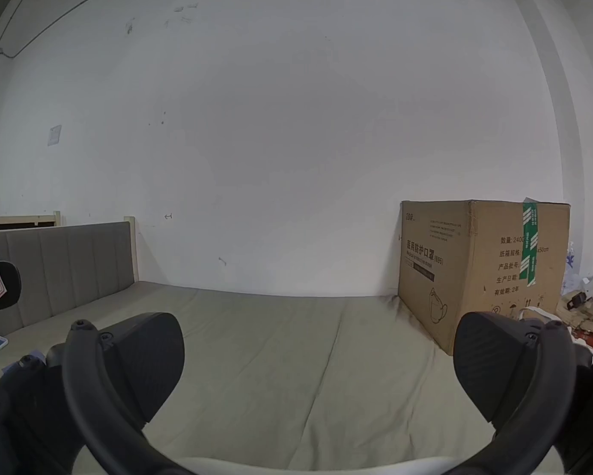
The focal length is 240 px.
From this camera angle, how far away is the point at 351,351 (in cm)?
73.6

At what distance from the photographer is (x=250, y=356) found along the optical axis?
709 millimetres

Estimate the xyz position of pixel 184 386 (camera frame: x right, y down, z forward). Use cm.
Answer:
(-29.5, 39.7, 52.7)

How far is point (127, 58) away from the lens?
3.817 ft

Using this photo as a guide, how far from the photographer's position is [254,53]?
3.642 ft

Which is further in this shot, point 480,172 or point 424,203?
point 480,172

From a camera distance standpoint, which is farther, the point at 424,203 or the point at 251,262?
the point at 251,262

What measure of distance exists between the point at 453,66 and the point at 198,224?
1.79 m

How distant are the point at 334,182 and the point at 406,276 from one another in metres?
0.59

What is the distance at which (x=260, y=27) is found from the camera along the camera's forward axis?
1.08m

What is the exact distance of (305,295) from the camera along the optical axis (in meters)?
1.26

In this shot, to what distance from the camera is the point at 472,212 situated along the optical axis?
22.32 inches

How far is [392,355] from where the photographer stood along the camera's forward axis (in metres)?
0.69

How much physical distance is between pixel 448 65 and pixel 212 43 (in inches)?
58.66

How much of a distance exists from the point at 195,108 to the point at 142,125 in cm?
39.1

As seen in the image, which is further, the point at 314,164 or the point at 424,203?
the point at 314,164

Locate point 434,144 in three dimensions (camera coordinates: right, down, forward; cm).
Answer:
(74.9, -48.8, 110.2)

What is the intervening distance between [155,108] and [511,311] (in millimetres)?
1997

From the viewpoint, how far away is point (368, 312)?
1.03m

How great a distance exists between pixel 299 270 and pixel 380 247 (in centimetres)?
43.4

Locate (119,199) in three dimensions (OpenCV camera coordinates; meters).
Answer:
(-1.132, -0.198, 1.282)
